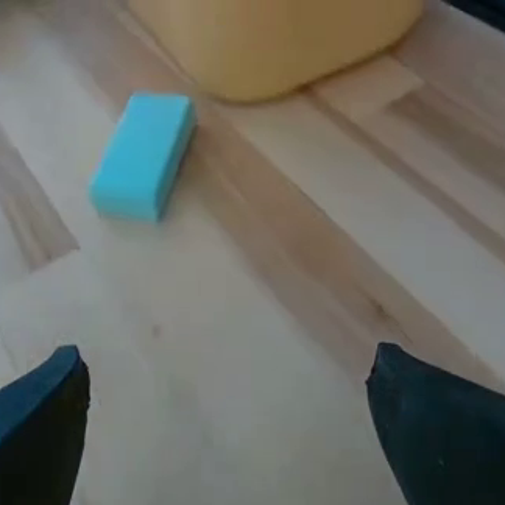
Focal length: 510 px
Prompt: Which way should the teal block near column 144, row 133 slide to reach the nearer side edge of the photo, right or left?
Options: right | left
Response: left

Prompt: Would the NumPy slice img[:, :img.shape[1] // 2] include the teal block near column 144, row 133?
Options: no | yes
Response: yes

